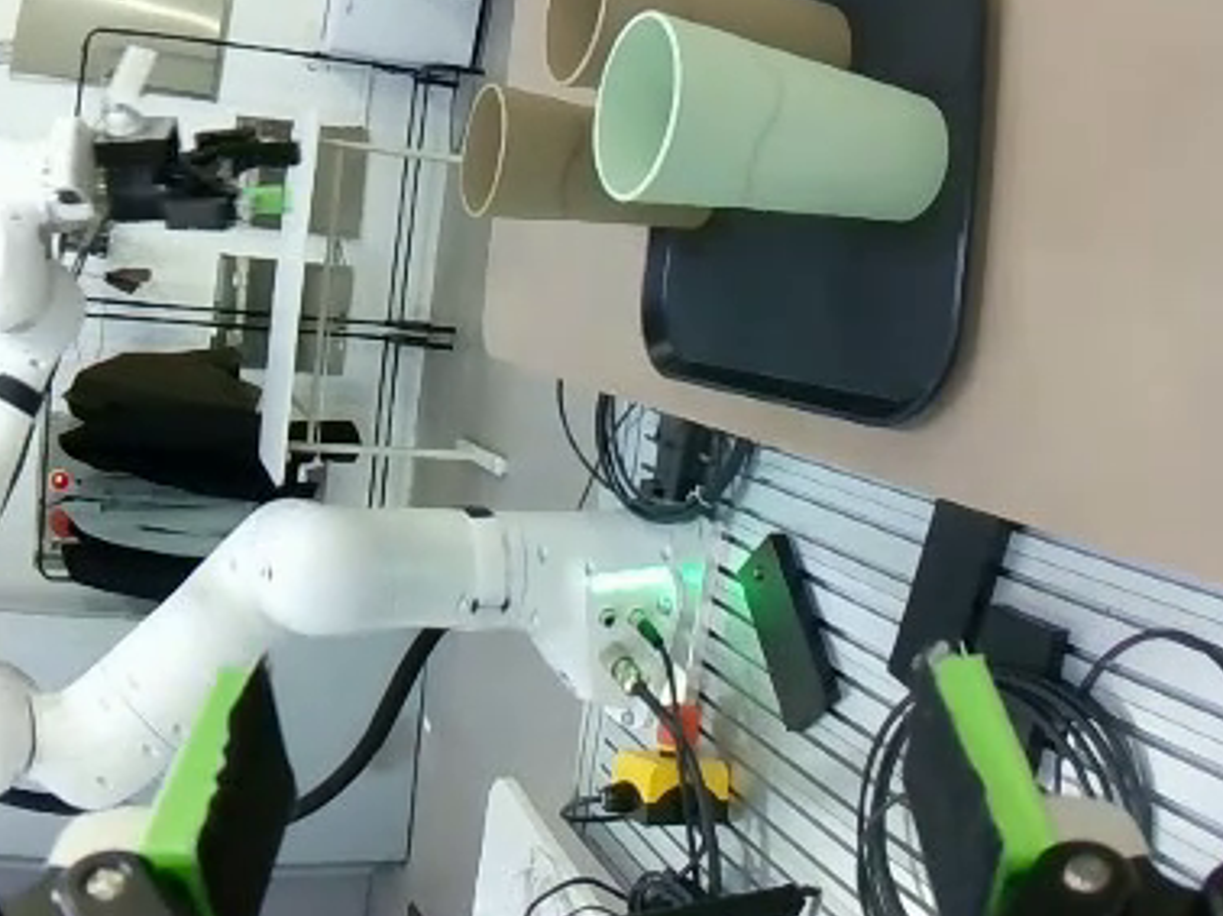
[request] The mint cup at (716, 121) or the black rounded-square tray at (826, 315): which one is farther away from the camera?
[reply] The black rounded-square tray
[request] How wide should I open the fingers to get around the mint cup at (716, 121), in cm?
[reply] 7.3 centimetres
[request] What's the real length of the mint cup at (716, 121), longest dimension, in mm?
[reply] 173 millimetres
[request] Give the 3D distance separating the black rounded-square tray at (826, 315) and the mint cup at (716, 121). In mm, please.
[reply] 190 millimetres
